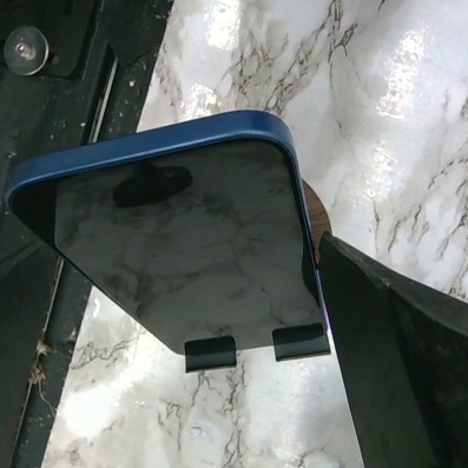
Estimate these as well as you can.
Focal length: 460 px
Query: The gripper tips — how far from the blue-edged phone at 178,239, in cm? Answer in a sentence.
Result: From the end effector fingertips to the blue-edged phone at 178,239 it is 2.2 cm.
